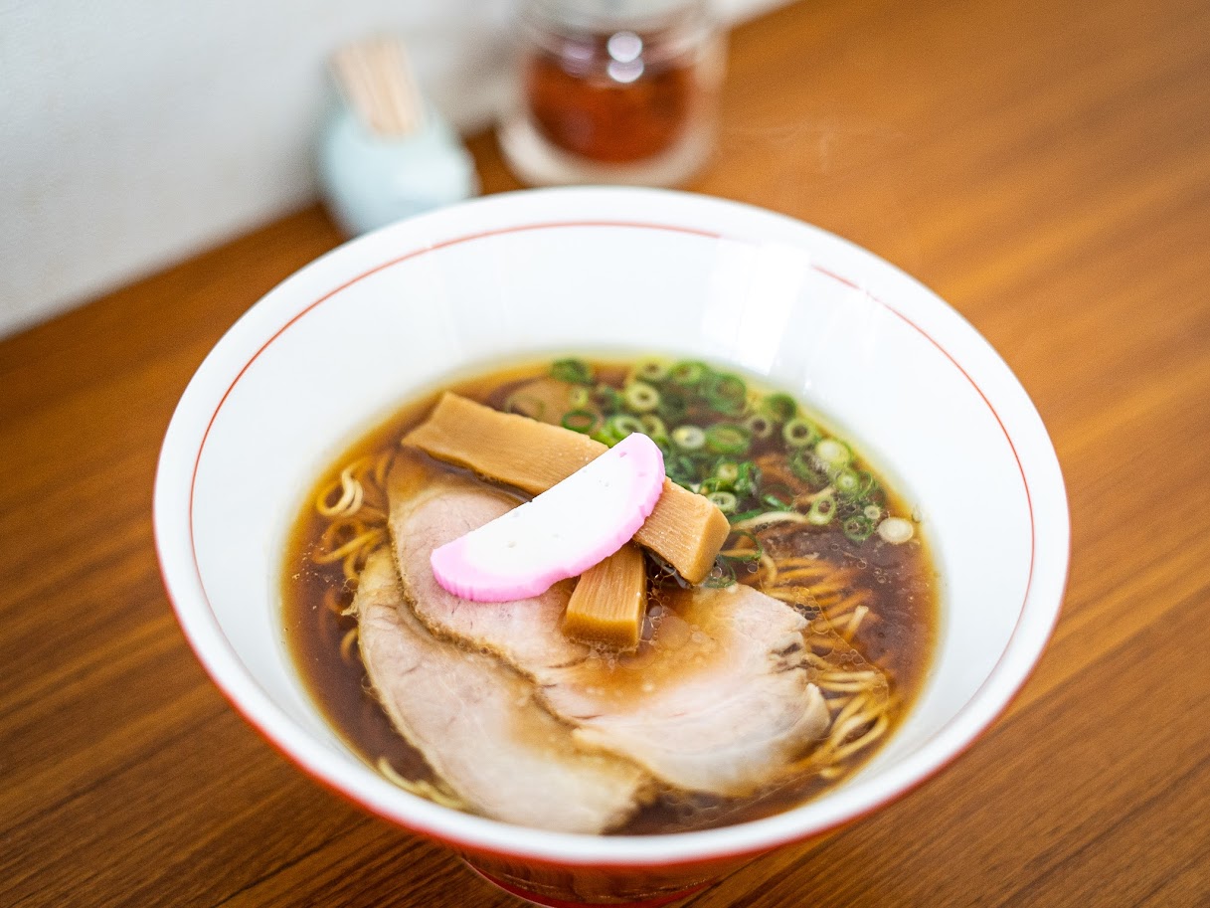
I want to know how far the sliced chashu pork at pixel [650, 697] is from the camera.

15.3 inches.

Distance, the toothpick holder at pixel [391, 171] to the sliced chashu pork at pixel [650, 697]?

7.8 inches.

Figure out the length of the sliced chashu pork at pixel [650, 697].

4.1 inches.

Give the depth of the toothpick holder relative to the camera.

20.2 inches.

